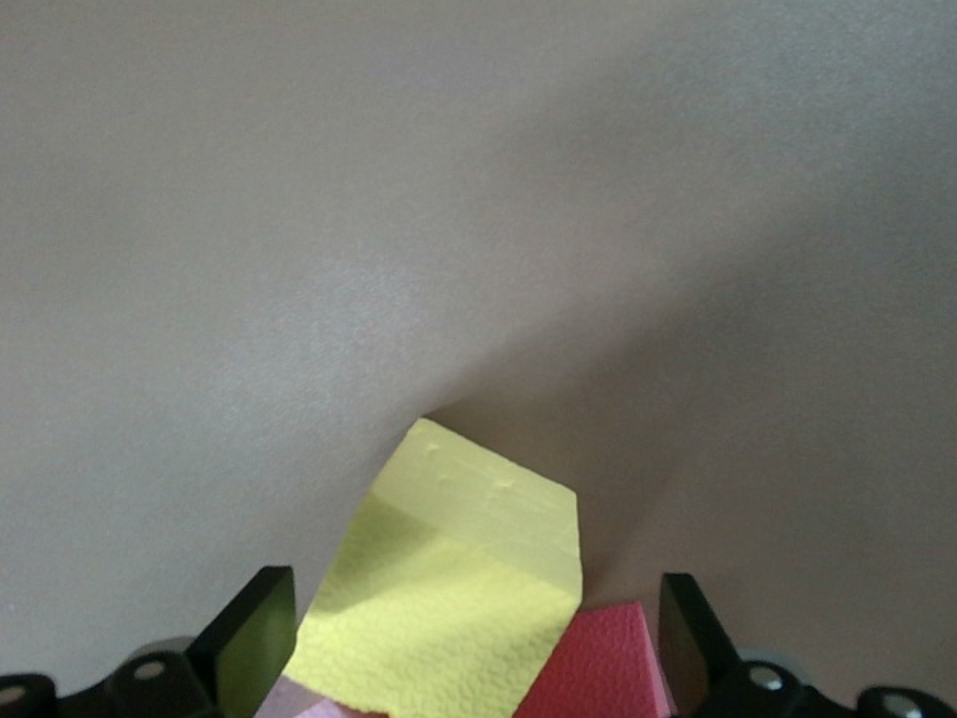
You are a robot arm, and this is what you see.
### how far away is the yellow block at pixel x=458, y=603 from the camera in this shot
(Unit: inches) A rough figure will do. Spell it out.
six inches

